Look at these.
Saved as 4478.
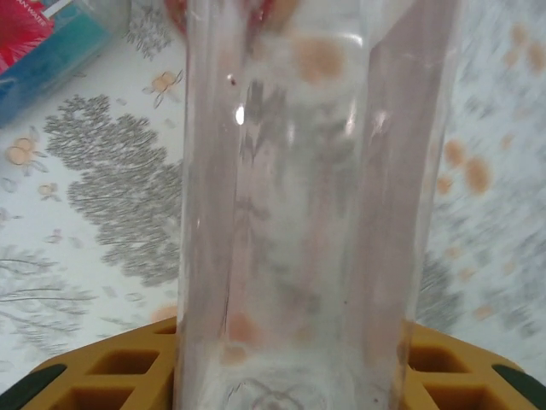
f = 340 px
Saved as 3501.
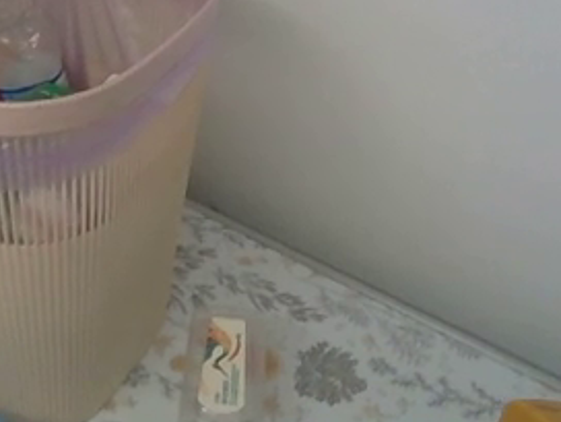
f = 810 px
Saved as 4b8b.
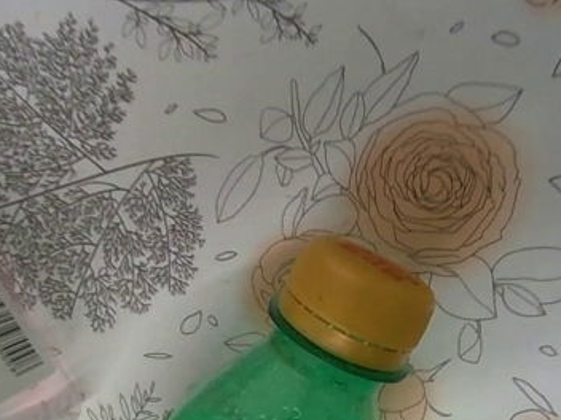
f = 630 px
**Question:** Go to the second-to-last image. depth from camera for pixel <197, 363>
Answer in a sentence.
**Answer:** It's roughly 59.6 centimetres from the lens.

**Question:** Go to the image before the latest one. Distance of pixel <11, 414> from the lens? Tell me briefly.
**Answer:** Roughly 56.4 centimetres from the viewpoint.

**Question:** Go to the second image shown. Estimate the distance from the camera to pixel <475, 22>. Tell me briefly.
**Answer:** 64.6 centimetres from the camera.

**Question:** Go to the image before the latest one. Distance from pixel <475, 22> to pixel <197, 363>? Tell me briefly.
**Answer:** Around 33.2 centimetres.

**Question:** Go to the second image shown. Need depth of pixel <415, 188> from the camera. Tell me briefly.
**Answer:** Estimated at 74.8 centimetres.

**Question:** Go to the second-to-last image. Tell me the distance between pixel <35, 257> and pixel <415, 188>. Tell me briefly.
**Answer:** 38.6 centimetres

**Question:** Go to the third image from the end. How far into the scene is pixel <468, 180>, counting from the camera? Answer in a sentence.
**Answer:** That's 35.2 centimetres.

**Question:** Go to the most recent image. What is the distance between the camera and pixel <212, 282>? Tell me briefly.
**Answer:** Looks like 17.2 centimetres.

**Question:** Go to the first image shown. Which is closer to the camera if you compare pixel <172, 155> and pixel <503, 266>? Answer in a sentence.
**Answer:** That's pixel <172, 155>.

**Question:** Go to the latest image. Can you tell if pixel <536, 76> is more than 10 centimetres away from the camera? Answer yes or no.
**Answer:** yes

